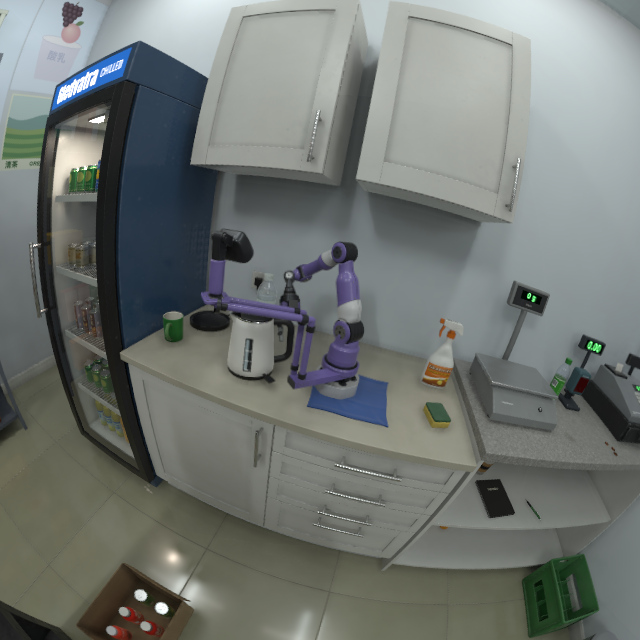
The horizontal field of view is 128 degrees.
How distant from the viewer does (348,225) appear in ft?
3.731

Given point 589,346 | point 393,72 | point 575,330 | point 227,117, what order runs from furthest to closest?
point 575,330 > point 589,346 > point 227,117 > point 393,72

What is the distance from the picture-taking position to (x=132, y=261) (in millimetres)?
825

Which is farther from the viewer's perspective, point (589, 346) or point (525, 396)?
point (589, 346)

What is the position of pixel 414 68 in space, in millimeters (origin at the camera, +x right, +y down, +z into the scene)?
(289, -769, 604)

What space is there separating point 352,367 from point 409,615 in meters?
1.249

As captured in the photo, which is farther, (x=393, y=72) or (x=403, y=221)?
(x=403, y=221)

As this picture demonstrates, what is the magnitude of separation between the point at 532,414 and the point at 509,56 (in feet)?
3.941

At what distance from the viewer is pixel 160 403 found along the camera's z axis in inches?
36.17

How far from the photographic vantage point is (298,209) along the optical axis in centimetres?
116.1

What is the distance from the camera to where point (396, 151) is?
2.360ft

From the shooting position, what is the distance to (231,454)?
910mm

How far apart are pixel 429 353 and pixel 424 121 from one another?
95.2cm

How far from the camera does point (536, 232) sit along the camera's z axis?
94.0 centimetres

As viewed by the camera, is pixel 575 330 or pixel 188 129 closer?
pixel 188 129

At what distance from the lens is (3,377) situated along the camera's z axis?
3.076 feet

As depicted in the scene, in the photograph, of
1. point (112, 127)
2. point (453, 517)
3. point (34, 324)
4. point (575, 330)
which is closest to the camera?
point (112, 127)

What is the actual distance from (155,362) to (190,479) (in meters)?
0.619

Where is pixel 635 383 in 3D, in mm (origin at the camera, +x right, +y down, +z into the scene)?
(1547, 311, 760)

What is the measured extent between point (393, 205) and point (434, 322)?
0.527 metres

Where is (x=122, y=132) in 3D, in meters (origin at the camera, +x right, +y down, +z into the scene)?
(-0.589, -0.559, 0.581)

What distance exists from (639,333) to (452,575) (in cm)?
167.2

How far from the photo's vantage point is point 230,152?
2.685ft
